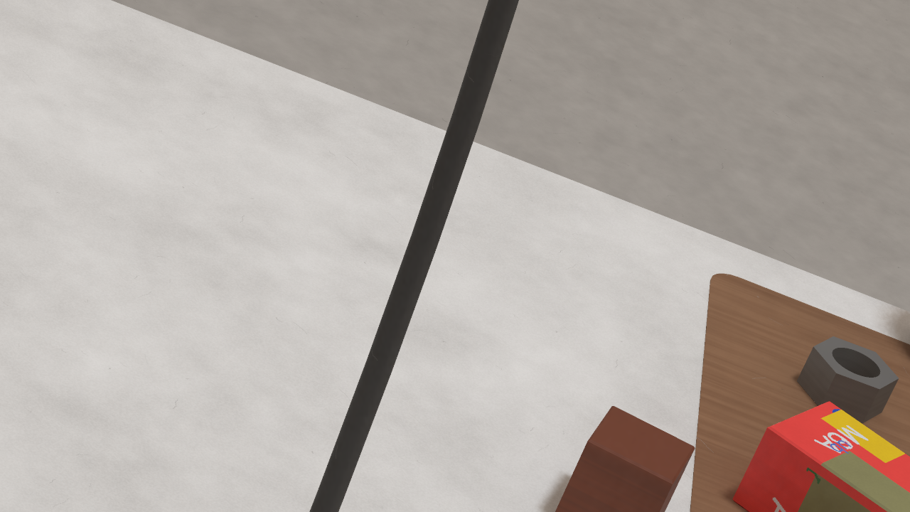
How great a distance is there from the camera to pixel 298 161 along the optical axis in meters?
1.407

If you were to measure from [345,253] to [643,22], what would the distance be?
3034 mm

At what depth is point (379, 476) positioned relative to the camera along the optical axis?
1.214 m

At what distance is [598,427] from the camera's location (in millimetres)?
1231

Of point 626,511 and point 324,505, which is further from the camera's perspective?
point 626,511

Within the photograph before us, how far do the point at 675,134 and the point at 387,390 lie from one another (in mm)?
2838

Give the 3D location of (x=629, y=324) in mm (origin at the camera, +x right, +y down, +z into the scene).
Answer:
(69, 27, 1390)

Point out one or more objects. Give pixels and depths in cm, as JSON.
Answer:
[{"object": "nut", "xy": [847, 378], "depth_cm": 137.9}]

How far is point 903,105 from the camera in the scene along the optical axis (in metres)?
4.443

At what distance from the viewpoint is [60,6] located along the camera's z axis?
1451 millimetres

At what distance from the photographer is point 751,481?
1.285 m

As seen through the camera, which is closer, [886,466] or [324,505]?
[324,505]

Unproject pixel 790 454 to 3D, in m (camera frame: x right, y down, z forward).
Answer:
(0.122, 0.072, 1.274)

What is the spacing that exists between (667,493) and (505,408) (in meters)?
0.095

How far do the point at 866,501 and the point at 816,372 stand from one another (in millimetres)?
137

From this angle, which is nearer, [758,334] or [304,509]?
[304,509]

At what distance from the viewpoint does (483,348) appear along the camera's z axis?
1326 millimetres

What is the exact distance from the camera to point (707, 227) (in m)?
3.888
